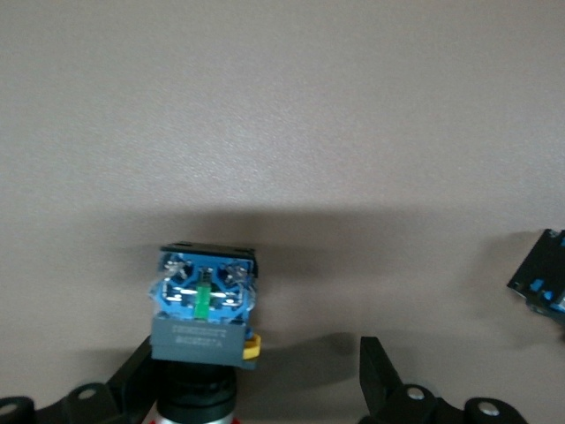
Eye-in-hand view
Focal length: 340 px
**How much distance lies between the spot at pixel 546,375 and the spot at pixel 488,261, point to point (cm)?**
6.0 cm

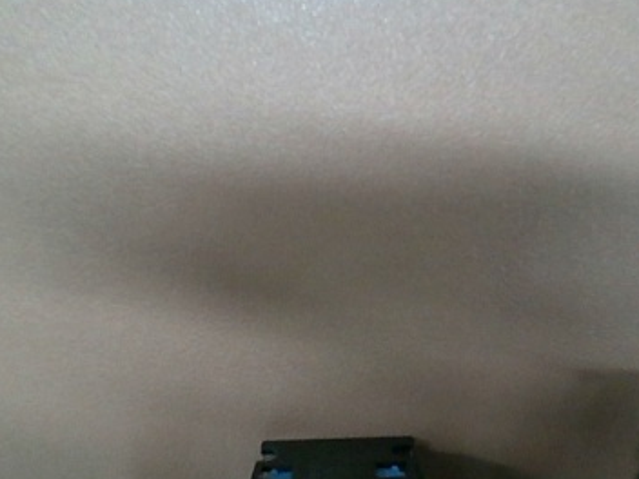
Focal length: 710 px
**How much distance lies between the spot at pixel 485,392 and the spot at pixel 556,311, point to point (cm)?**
2.3 cm

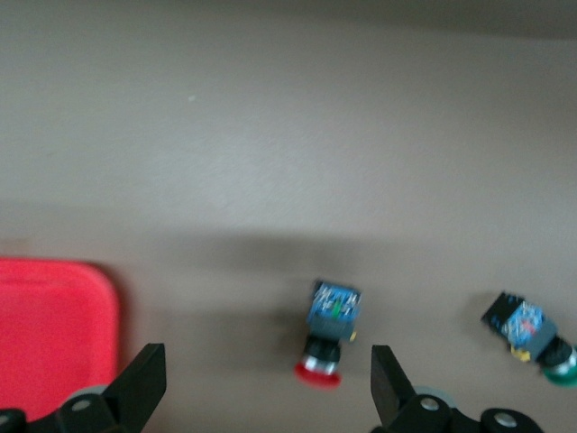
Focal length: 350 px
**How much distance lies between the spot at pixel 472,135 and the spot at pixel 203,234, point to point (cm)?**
24.3 cm

